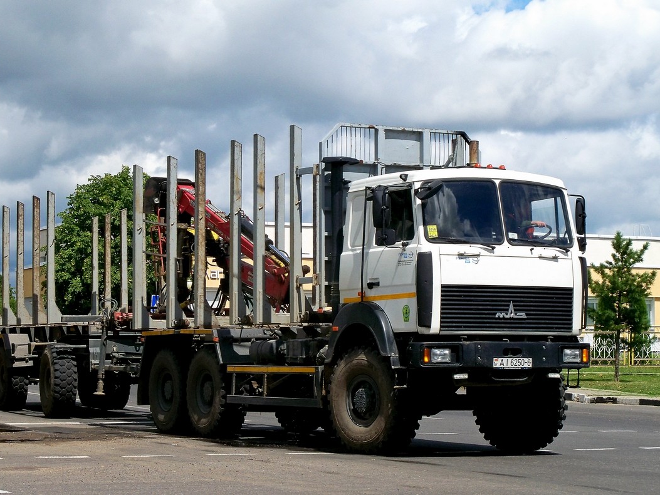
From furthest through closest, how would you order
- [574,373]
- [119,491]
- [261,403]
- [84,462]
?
[574,373], [261,403], [84,462], [119,491]

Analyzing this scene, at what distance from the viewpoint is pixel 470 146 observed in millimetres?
15082

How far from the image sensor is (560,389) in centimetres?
1238

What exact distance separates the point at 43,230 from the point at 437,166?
1109cm

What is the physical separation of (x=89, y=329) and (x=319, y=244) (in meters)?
7.17

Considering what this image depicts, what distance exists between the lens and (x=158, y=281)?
1757cm

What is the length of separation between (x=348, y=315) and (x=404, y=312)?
2.81 feet

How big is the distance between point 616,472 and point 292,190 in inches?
219

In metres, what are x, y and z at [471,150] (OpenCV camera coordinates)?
(2.05, -1.41, 15.08)

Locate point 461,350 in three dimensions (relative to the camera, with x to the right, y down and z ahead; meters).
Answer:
(1.41, 1.11, 11.14)

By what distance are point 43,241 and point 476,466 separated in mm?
14072

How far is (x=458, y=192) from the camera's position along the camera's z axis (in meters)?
11.7

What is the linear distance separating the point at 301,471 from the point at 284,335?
13.0 ft

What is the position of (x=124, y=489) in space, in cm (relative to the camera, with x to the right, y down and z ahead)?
(-172, 202, 864)

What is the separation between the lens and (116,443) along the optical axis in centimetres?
1293

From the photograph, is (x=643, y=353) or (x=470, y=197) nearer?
(x=470, y=197)

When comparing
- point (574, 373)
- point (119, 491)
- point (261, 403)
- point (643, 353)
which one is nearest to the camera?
point (119, 491)

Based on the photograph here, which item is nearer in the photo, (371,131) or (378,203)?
(378,203)

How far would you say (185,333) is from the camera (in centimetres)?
1499

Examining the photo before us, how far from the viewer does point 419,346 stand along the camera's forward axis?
36.5 feet

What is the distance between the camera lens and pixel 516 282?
11.6 metres

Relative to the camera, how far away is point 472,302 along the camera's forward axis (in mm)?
11381

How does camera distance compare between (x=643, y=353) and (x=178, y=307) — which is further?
(x=643, y=353)
